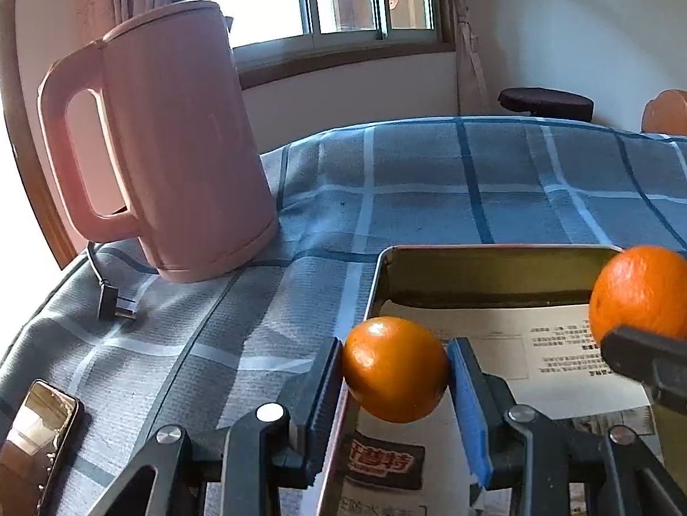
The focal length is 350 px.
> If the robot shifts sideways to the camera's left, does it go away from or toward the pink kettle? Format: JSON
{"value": "toward"}
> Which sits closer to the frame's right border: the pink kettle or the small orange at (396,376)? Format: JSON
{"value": "the small orange"}
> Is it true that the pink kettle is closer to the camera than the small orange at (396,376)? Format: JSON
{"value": "no"}
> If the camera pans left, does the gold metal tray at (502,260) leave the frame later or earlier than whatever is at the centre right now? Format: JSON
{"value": "earlier"}
